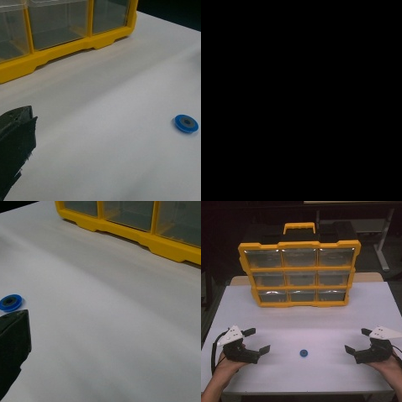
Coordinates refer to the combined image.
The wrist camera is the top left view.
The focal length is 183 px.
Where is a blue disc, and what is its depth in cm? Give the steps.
Location: (185, 123)
Edge pixels: (174, 124), (198, 124)
Size in pixels = 198 - 174 = 24 px
Real size: about 3.0 cm
Distance from the camera = focal length * real size / size in pixels = 183 * 3.0 / 24 = 22.9 cm
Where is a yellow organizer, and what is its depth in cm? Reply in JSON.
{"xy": [25, 63], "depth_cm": 26.5}
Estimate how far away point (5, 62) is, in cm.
25.2
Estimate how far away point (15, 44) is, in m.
0.252
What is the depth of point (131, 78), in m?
0.304
